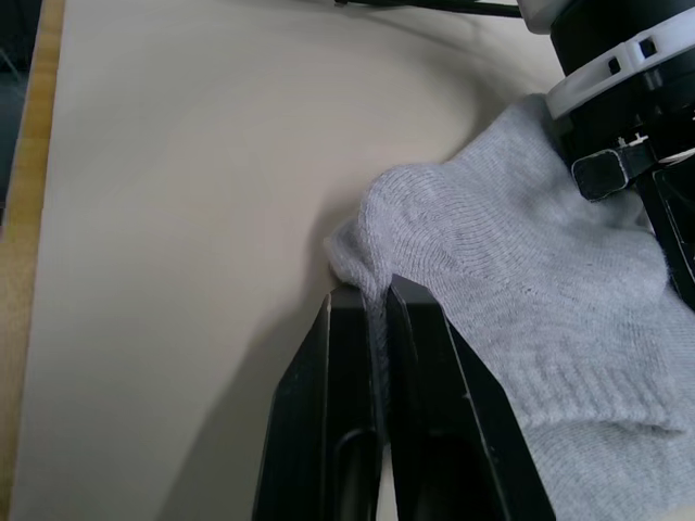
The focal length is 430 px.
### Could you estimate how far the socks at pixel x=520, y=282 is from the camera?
The socks at pixel x=520, y=282 appears at a camera distance of 4.5 in.

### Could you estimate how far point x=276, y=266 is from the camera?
Point x=276, y=266 appears at a camera distance of 3.9 in.

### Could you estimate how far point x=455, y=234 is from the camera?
Point x=455, y=234 appears at a camera distance of 4.6 in.

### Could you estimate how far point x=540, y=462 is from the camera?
Point x=540, y=462 appears at a camera distance of 3.4 in.

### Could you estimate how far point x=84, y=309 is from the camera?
Point x=84, y=309 appears at a camera distance of 3.3 in.

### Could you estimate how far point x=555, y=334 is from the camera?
Point x=555, y=334 appears at a camera distance of 4.1 in.

